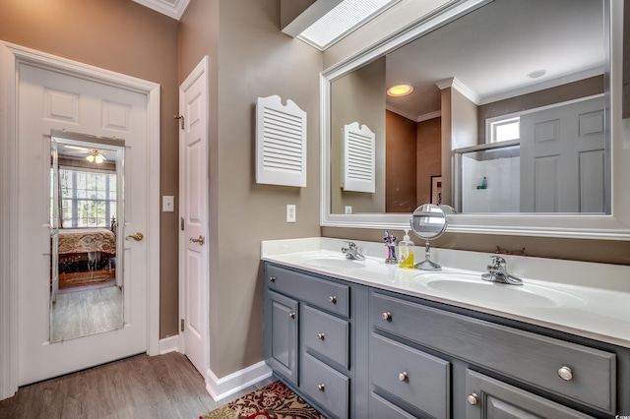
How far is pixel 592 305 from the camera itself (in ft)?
2.88

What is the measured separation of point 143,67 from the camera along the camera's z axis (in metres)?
2.10

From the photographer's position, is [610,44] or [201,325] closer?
[610,44]

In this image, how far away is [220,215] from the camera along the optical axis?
1.67 meters

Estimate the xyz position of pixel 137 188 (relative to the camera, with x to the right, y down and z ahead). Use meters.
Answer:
(-1.37, -0.16, 2.11)

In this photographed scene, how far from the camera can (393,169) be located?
1831 millimetres

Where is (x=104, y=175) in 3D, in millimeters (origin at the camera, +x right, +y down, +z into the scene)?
(-1540, -249, 1999)

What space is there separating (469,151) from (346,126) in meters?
0.95

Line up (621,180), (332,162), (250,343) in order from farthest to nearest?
1. (332,162)
2. (250,343)
3. (621,180)

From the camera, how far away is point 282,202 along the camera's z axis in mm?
1979

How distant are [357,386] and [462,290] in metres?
0.64

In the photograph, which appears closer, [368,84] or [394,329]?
[394,329]

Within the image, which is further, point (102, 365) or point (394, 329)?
point (102, 365)

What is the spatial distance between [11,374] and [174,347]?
2.96 feet

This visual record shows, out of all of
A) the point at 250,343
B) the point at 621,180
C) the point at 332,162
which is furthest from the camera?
the point at 332,162

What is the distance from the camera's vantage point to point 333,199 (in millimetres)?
2191

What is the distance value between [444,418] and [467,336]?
0.31 meters

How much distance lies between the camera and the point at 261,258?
1.86 meters

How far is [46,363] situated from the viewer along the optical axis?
1.78 meters

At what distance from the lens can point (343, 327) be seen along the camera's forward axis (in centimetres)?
129

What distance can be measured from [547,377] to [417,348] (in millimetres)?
381

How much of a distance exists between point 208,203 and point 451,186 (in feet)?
4.87

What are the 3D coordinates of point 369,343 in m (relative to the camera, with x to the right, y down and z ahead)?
(0.24, 0.58, 1.18)
